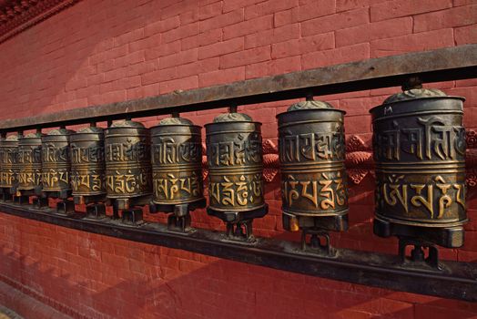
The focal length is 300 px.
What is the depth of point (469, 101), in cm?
79.9
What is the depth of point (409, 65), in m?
0.568
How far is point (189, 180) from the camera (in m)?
0.795
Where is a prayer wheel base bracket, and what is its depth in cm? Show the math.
Location: (421, 233)
Endpoints: (373, 226), (462, 239)
Span in the image = √((462 - 373)² + (239 - 226)²) = 90 px
True span ≈ 16.7 cm
Depth = focal length × true span / span in the image = 300 × 16.7 / 90 = 55.7 cm
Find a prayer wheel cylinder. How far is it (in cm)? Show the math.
Location: (420, 166)
Endpoints: (418, 87), (425, 241)
Span in the image = √((425 - 418)² + (241 - 87)²) = 154 px
True span ≈ 27.6 cm
Depth = focal length × true span / span in the image = 300 × 27.6 / 154 = 53.8 cm
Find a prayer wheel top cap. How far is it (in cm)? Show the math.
Location: (417, 95)
Endpoints: (384, 100), (463, 97)
Span in the image = √((463 - 384)² + (100 - 97)²) = 79 px
True span ≈ 14.6 cm
Depth = focal length × true span / span in the image = 300 × 14.6 / 79 = 55.4 cm
